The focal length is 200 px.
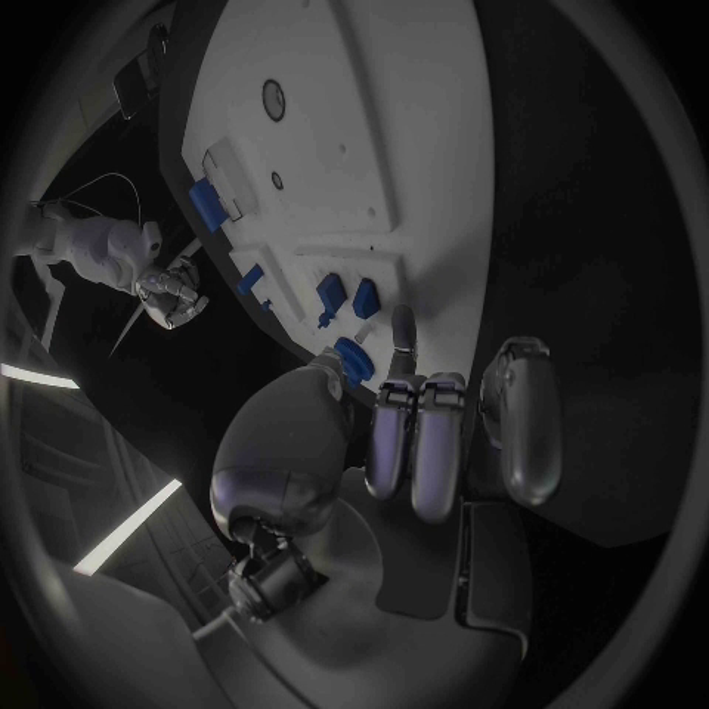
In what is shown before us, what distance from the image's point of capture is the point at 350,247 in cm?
13.9

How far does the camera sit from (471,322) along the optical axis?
0.375ft

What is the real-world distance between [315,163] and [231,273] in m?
0.513

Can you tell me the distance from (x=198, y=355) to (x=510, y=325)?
115.5 cm

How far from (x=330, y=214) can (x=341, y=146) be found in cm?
4.0

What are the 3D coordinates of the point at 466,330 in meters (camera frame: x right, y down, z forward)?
(0.072, -0.014, 0.122)

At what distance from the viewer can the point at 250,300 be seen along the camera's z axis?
1.705ft

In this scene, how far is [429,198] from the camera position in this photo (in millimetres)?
82

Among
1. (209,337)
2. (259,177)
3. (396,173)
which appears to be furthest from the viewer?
(209,337)

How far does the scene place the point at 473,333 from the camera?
119 mm

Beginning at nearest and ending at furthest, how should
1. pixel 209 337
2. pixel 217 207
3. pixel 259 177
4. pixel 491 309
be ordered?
1. pixel 491 309
2. pixel 259 177
3. pixel 217 207
4. pixel 209 337

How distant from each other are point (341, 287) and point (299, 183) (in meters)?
0.074

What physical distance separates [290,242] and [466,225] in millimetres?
166

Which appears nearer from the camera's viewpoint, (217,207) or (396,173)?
(396,173)

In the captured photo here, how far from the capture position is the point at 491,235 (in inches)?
2.95

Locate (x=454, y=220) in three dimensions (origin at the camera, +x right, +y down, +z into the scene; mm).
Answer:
(46, -53, 82)

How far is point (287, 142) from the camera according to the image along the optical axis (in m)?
0.092

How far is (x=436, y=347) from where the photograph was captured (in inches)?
6.05

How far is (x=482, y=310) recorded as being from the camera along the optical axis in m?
0.104

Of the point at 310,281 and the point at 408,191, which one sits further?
the point at 310,281

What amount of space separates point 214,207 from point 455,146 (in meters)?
0.285

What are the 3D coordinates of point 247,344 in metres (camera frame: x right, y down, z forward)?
(-0.586, -0.050, 0.963)

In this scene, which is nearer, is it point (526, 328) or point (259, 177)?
point (526, 328)
